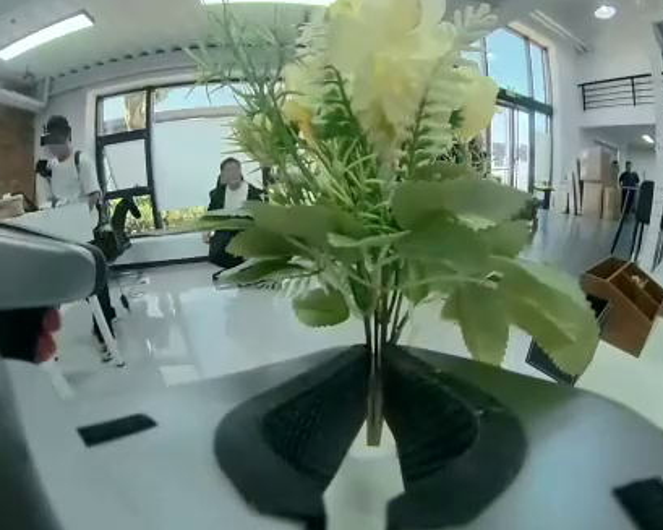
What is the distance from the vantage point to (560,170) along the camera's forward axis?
3890mm

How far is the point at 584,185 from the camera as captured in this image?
3.069 metres

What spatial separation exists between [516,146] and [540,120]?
122.5cm

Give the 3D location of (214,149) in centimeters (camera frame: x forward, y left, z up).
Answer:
(326.5, 177.1, 162.4)

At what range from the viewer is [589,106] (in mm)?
3225

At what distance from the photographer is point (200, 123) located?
3.119 meters

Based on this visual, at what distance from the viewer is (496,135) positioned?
12.051 ft

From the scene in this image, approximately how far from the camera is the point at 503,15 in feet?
3.708

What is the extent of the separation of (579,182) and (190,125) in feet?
23.196

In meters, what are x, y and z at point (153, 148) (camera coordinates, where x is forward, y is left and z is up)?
(3.133, 2.781, 1.641)

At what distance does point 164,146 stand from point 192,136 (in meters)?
0.468

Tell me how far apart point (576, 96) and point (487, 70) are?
10.420 ft

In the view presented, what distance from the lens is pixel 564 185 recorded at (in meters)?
3.510

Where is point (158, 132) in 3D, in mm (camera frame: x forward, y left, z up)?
(3070, 2712, 1876)

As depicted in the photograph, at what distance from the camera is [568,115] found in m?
3.471

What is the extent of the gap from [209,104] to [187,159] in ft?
2.859

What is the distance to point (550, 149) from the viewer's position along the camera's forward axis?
3.987 meters

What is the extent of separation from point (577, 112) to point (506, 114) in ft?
8.738
